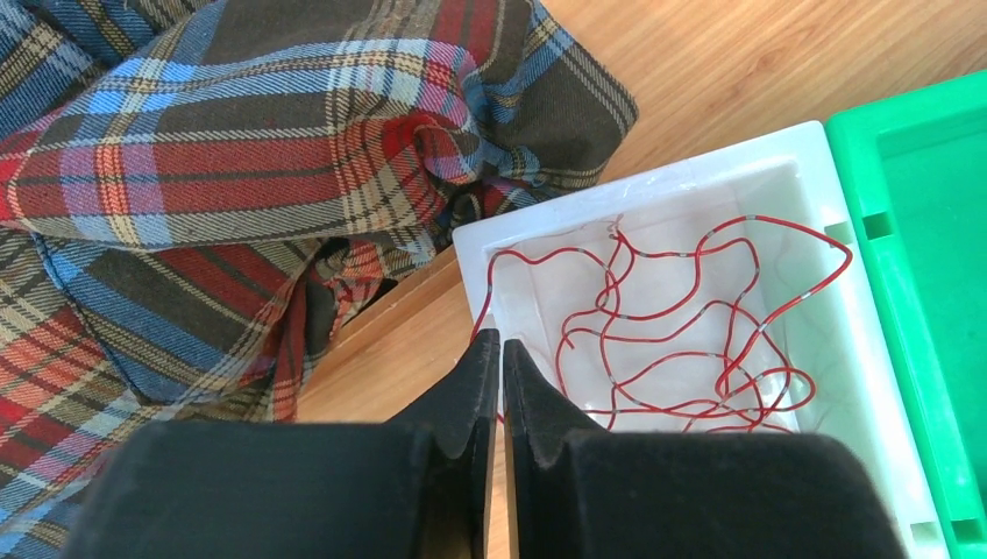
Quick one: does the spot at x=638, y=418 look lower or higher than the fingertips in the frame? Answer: Lower.
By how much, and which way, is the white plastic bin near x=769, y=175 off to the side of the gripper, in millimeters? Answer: 84 millimeters right.
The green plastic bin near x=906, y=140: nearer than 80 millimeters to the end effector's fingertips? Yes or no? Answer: No.
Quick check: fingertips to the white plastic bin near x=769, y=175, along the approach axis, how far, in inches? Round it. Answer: Roughly 2 inches.
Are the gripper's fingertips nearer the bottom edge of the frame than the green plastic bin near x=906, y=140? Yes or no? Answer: Yes.
